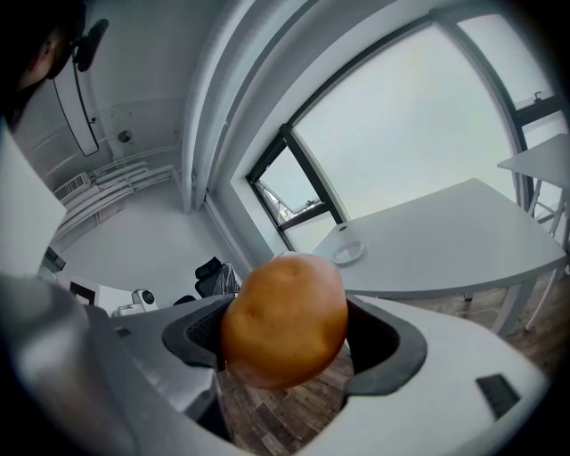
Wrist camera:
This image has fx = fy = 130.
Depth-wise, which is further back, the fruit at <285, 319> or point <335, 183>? Point <335, 183> sits farther back.
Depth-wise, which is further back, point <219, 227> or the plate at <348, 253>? Point <219, 227> sits farther back.
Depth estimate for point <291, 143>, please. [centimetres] Maybe 115.2 centimetres.
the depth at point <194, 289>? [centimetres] 187.0 centimetres from the camera.
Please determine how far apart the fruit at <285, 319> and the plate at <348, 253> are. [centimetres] 52.8 centimetres or so.
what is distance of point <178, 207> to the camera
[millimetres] Roughly 2018 millimetres from the viewpoint.
